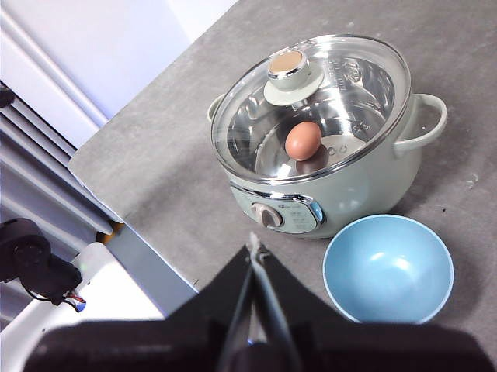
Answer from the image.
[request] Were the photo reflected across its horizontal midline, where would the lid end up, right or left?
a) left
b) right
[reply] b
[request] If this image were a map with north pointing up, which of the brown egg seen at column 303, row 142 or the lid would lie further north?
a) the brown egg
b) the lid
[reply] b
[request] Splitting the image down the middle, would the left piece hold less or more of the lid than the right piece?
a) more
b) less
[reply] b
[request] After mirroring the image left-to-right, which would appear higher, the brown egg seen at column 303, row 142 or the lid?
a) the lid
b) the brown egg
[reply] a
